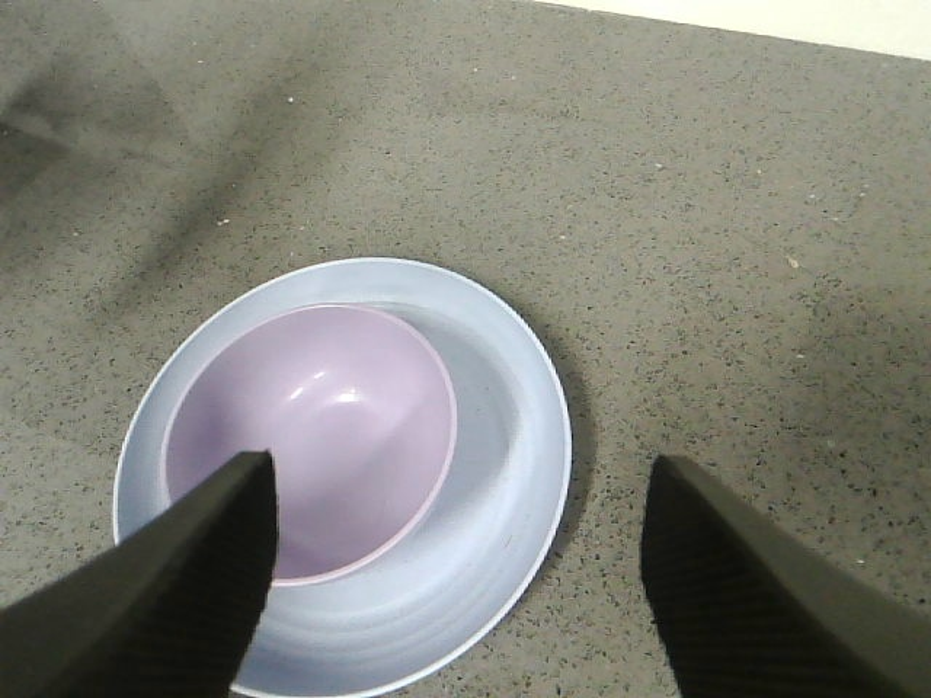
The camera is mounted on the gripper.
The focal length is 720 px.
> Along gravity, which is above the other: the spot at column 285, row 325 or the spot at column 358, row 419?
Of the spot at column 285, row 325 and the spot at column 358, row 419, the spot at column 285, row 325 is higher.
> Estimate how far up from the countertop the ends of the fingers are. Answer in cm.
To bring its tips level with the countertop, the hand must descend 23.5 cm.
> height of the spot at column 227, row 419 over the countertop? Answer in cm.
Relative to the countertop, the height of the spot at column 227, row 419 is 3.7 cm.
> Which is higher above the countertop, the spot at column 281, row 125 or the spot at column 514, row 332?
The one that's higher is the spot at column 514, row 332.
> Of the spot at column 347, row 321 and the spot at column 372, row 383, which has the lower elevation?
The one that's lower is the spot at column 372, row 383.
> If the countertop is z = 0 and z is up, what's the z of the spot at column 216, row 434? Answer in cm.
Measured up from the countertop, the spot at column 216, row 434 is at 3.8 cm.
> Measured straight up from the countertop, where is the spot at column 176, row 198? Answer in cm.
Measured up from the countertop, the spot at column 176, row 198 is at 0.0 cm.
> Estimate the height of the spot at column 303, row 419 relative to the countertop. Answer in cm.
The spot at column 303, row 419 is 1.7 cm above the countertop.
